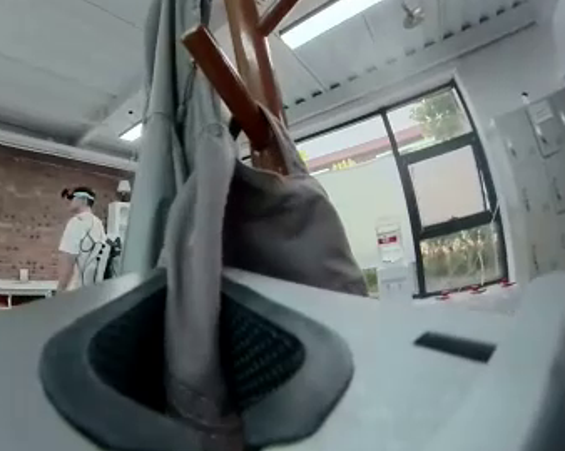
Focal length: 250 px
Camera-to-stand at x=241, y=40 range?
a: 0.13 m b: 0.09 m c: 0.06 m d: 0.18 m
d: 0.18 m
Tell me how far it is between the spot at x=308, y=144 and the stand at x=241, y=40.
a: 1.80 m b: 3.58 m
b: 3.58 m
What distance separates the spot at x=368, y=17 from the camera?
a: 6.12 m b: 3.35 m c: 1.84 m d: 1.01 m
c: 1.84 m
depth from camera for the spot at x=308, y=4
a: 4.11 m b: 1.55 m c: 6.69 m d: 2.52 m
b: 1.55 m
